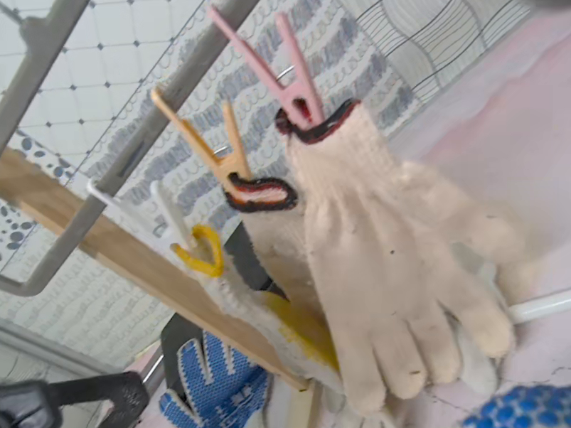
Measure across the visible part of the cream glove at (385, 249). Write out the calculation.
True size ≈ 12.2 cm
Endpoints: (311, 271), (502, 215)
Size in the image = √((502 − 311)² + (271 − 215)²) = 199 px
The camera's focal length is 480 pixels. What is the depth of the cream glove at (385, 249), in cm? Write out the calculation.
Distance from the camera = focal length × true size / size in the image = 480 × 12.2 / 199 = 29.4 cm
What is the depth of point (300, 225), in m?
0.298
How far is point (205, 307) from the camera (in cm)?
40.3
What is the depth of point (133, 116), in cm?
63.5
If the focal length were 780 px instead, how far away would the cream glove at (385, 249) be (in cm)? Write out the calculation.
Distance from the camera = focal length × true size / size in the image = 780 × 12.2 / 199 = 47.8 cm
